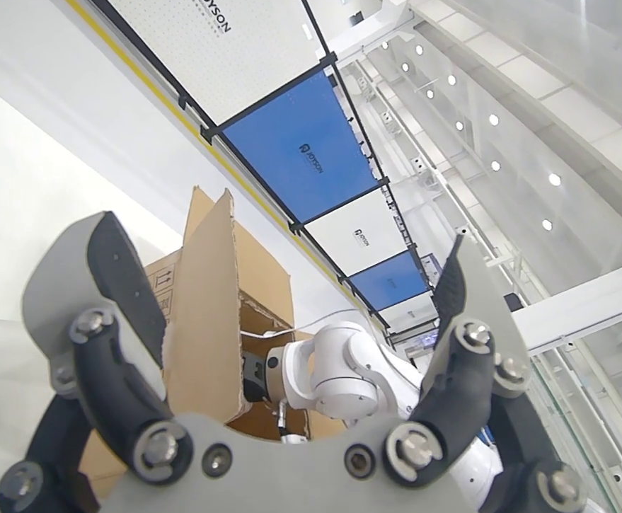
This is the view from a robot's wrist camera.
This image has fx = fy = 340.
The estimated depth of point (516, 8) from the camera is 571.2 cm.
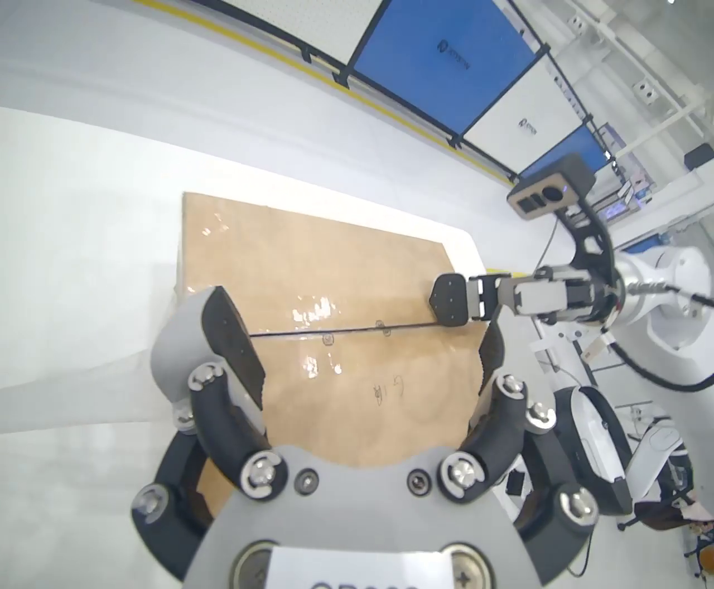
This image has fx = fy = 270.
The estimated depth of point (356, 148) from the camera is 184.7 cm.
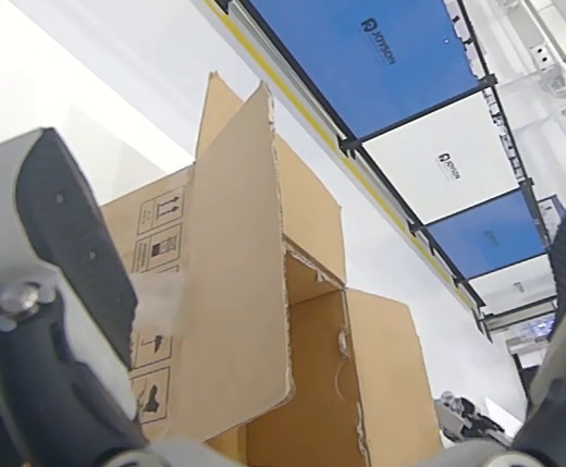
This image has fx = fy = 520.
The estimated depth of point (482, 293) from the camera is 588.3 cm.
